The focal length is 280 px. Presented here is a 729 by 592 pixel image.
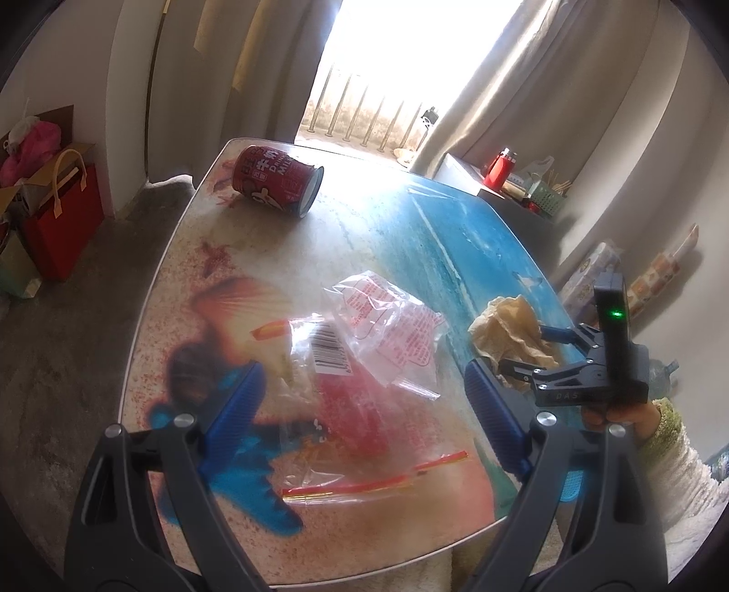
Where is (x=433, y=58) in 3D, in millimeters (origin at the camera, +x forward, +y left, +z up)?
(1500, -494, 1719)

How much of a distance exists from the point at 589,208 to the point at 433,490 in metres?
1.529

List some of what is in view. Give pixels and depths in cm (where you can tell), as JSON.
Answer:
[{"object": "red can", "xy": [275, 180], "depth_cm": 26.3}, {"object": "clear printed bags", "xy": [364, 345]}]

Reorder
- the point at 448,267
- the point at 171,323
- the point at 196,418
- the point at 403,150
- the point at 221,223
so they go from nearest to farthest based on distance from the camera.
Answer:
the point at 196,418 < the point at 171,323 < the point at 221,223 < the point at 448,267 < the point at 403,150

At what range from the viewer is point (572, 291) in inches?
48.18

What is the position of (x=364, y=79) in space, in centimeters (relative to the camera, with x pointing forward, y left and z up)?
(163.6, 1.9, 154.9)

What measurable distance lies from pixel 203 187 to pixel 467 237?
40.1cm

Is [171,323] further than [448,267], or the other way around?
[448,267]

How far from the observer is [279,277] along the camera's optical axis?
24.4cm

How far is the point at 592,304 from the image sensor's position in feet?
4.112

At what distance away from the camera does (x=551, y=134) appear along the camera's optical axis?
1027 mm

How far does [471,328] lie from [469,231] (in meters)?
0.237

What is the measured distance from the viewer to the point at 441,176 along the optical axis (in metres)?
1.222

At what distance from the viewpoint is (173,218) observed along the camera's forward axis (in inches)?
33.56

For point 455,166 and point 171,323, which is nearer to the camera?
point 171,323

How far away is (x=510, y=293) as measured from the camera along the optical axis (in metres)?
0.376

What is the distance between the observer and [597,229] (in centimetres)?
104.8

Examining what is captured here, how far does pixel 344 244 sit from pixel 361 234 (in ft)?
0.112
